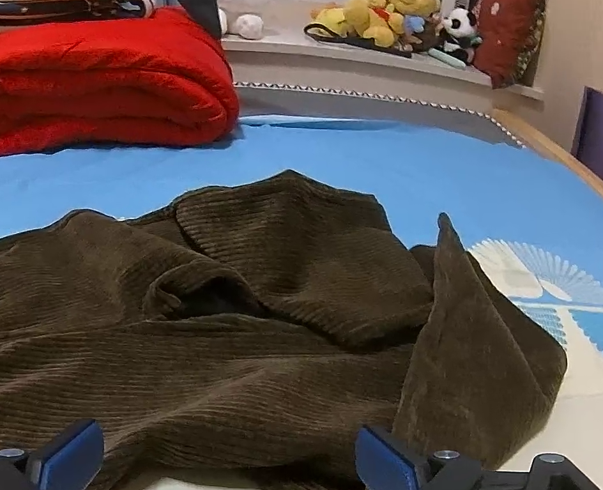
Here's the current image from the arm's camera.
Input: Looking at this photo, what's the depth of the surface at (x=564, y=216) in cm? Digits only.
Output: 81.8
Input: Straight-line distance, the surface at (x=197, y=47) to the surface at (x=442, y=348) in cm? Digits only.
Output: 72.7
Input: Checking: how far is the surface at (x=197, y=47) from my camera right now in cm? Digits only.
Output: 86.5
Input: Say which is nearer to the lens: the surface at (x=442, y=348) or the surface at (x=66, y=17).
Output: surface at (x=442, y=348)
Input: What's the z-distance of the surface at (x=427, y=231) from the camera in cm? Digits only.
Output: 69.3
